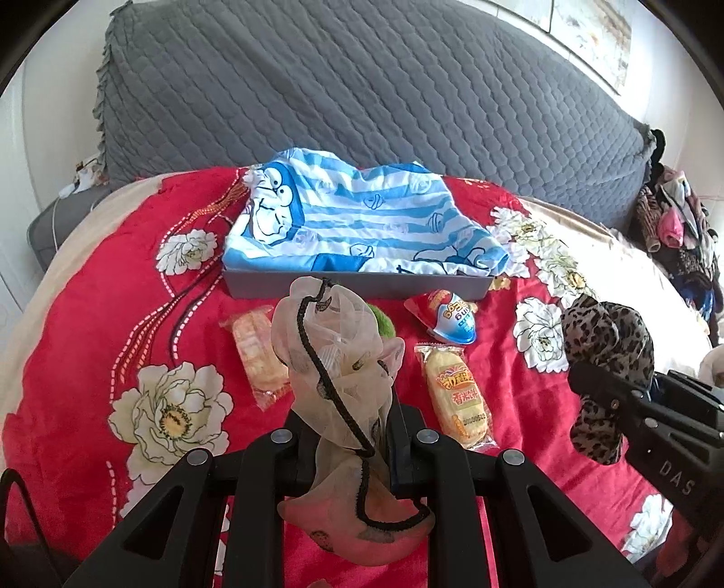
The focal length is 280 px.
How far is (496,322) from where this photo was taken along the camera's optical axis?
0.958 ft

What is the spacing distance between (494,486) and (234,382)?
0.715 ft

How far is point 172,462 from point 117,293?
219 mm

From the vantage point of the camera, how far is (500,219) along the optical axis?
0.458 m

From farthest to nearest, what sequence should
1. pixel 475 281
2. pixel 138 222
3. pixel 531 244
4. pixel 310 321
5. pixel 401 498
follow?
pixel 531 244
pixel 138 222
pixel 475 281
pixel 310 321
pixel 401 498

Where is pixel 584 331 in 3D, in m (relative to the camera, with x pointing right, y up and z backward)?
(0.125, -0.012, -0.116)

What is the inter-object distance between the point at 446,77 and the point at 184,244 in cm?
70.2

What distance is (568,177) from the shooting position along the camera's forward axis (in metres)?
0.686

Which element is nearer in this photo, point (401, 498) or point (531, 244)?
point (401, 498)

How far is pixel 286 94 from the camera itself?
491 millimetres

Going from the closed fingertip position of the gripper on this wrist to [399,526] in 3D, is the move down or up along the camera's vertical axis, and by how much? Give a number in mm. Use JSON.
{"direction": "down", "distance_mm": 20}

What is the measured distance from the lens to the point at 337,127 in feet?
1.856

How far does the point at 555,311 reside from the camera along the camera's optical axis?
304 millimetres

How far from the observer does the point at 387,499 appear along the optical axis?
0.067 metres

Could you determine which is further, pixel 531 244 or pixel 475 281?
pixel 531 244

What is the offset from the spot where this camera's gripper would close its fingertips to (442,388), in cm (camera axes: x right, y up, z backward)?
(6.7, -2.7, -7.9)

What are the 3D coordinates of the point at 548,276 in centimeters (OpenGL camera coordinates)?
(29.4, 5.3, -35.9)

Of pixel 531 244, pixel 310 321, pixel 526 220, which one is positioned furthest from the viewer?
pixel 526 220

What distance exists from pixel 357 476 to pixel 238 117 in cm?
72.3

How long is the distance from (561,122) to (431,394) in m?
0.969

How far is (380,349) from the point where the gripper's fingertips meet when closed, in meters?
0.035

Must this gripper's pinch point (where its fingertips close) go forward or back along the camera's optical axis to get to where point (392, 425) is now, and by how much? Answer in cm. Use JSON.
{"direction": "back", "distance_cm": 4.7}

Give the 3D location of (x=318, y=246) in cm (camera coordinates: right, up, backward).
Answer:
(-5.0, 8.1, -35.0)

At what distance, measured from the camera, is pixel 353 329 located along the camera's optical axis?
4.00 inches

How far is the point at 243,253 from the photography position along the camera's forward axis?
257 millimetres

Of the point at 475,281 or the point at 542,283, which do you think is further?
the point at 542,283

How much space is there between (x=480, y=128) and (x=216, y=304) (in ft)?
2.505
